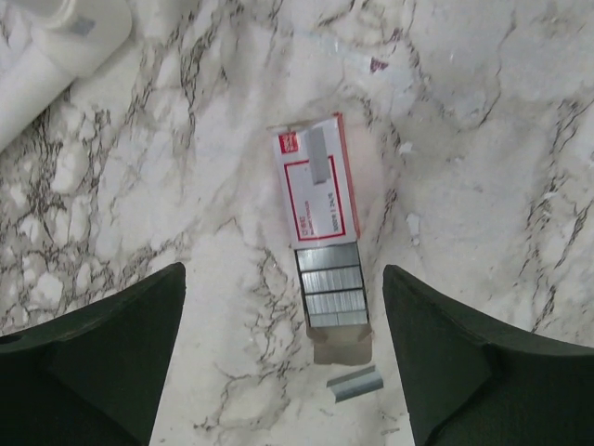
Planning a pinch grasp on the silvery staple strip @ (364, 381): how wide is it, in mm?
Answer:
roughly 15 millimetres
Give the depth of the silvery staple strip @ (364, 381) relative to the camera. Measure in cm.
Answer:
22.9 centimetres.
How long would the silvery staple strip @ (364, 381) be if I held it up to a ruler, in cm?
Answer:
Maybe 3.2 centimetres.
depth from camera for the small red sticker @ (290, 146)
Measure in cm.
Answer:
About 18.8 centimetres.
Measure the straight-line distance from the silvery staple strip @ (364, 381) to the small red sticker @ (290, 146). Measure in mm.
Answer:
Estimated: 152 millimetres.
